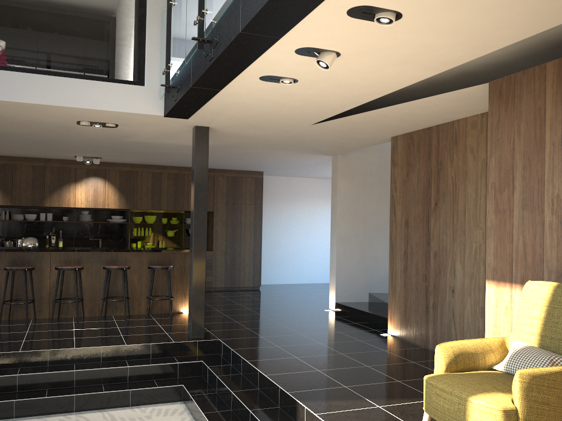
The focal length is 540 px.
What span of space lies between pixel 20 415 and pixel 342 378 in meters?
3.26

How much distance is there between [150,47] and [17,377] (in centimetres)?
389

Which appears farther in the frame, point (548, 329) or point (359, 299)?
point (359, 299)

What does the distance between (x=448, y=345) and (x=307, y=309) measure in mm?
5841

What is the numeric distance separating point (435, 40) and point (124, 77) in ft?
70.6

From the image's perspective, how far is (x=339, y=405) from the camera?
4302 millimetres

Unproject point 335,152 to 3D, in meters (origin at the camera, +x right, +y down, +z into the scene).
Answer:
(0.91, -0.97, 8.96)

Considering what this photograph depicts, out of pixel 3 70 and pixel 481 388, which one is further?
pixel 3 70

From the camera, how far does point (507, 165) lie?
14.1 ft

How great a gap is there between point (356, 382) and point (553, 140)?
106 inches

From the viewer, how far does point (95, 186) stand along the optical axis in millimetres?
10981

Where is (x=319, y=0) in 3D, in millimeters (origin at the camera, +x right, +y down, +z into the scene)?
(212, -1150, 2955)

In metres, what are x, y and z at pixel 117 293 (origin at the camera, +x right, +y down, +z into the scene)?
(-2.55, 1.29, 8.33)

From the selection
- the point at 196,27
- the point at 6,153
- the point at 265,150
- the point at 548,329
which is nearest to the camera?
the point at 548,329

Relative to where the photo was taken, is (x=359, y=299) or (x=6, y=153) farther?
(x=6, y=153)

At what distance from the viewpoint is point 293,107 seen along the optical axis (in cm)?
568

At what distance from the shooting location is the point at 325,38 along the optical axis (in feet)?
11.7

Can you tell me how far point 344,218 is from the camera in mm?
9254

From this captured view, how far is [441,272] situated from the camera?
626cm

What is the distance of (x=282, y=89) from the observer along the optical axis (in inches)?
194

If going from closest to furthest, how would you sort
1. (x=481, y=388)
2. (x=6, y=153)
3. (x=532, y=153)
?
(x=481, y=388), (x=532, y=153), (x=6, y=153)

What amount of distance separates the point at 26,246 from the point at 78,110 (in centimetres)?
277

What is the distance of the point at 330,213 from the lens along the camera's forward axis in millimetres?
13911
